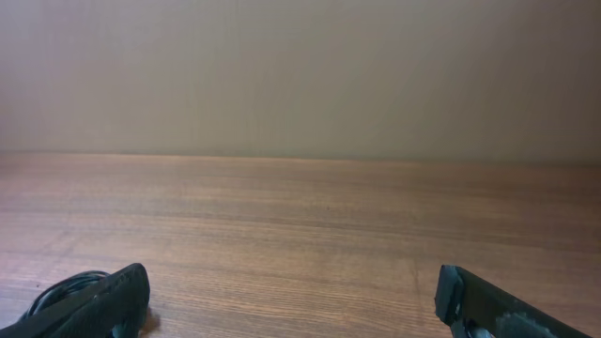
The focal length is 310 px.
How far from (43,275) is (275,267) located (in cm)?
27.8

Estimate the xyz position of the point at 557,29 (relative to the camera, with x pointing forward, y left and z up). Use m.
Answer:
(0.489, -0.421, 0.225)

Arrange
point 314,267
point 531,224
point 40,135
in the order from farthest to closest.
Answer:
1. point 40,135
2. point 531,224
3. point 314,267

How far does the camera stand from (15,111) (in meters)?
0.71

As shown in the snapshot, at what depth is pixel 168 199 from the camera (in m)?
0.51

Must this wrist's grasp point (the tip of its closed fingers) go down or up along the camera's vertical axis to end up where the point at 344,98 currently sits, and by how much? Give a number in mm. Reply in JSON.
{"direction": "up", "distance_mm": 171}

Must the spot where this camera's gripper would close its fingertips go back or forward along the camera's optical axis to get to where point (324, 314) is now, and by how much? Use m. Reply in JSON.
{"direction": "forward", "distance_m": 0.202}

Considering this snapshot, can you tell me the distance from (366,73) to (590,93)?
1.252 feet

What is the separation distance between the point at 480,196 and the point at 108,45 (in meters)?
0.74

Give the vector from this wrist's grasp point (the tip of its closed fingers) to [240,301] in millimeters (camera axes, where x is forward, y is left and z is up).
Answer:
(221, 59, -104)

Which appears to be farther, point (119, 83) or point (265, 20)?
point (119, 83)

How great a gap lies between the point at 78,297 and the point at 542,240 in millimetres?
474

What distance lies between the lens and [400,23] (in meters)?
0.52

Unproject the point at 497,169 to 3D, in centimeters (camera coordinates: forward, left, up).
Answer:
(55.8, -36.9, -0.2)

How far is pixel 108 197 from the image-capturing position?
0.53m

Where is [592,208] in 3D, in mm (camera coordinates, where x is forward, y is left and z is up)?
(432, -422, -58)

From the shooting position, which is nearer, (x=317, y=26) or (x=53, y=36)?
(x=317, y=26)

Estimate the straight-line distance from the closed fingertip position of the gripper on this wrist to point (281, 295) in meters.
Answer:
0.25

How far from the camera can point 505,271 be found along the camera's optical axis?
335 mm

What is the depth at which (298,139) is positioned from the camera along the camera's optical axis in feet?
2.10

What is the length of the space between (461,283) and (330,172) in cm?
49.3

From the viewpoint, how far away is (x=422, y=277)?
334 mm

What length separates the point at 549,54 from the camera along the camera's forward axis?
50.5 centimetres

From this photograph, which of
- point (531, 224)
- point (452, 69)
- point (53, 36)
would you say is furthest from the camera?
point (53, 36)

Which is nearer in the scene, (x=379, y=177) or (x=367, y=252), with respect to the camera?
(x=367, y=252)

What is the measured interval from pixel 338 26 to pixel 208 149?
372mm

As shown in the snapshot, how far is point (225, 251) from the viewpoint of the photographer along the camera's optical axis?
0.39 m
